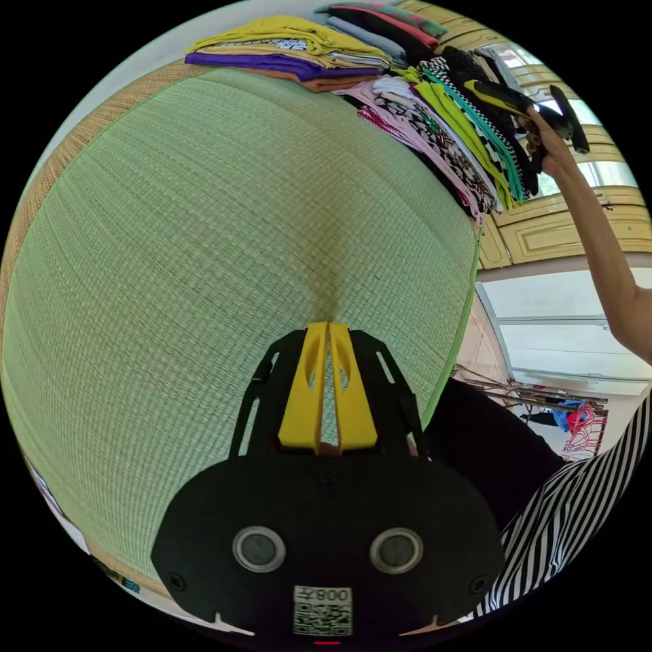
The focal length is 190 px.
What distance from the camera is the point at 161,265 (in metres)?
0.111
